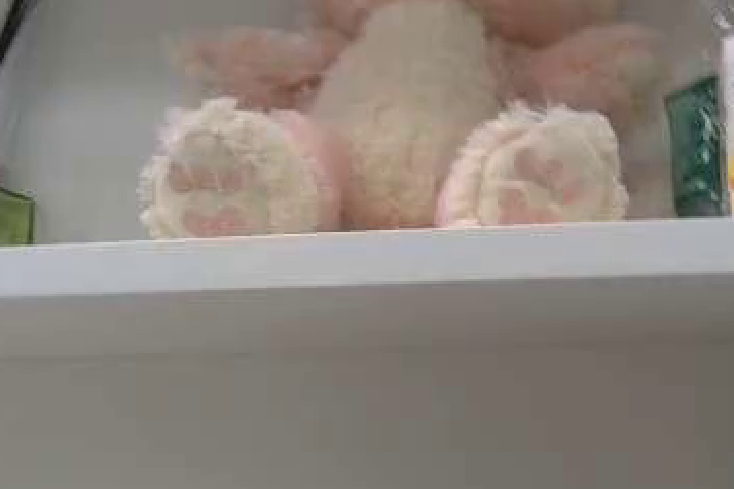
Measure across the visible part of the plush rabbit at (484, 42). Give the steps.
Actual size ≈ 23.6 cm
Edges: (181, 55), (649, 36)
Size in the image = √((649 − 181)² + (55 − 36)²) = 468 px
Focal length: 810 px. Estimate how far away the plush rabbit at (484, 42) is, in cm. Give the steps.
Depth = focal length × actual size / size in the image = 810 × 23.6 / 468 = 40.8 cm
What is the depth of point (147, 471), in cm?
50.8
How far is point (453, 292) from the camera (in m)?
0.28
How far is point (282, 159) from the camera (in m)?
0.30
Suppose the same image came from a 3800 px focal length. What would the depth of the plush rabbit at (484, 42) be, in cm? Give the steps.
Depth = focal length × actual size / size in the image = 3800 × 23.6 / 468 = 191.6 cm
